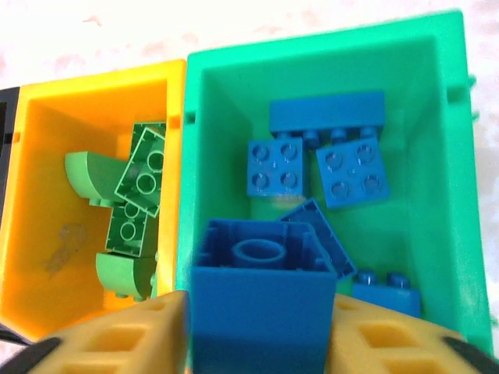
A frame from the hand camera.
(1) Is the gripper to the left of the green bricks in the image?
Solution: No
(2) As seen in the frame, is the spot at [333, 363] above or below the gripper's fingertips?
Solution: Below
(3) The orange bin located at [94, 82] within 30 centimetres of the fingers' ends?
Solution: Yes
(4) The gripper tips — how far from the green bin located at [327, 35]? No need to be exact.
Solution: 11 centimetres
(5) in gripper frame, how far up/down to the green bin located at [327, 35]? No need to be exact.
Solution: Up by 8 centimetres
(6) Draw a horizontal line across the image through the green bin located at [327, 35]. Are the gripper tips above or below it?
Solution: Below
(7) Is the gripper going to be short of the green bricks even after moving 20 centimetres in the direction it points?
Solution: No
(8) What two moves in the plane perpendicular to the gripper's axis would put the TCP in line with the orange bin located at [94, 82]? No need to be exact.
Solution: Left by 9 centimetres / up by 5 centimetres
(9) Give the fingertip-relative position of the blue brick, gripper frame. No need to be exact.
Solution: Right by 0 centimetres / up by 3 centimetres / back by 2 centimetres
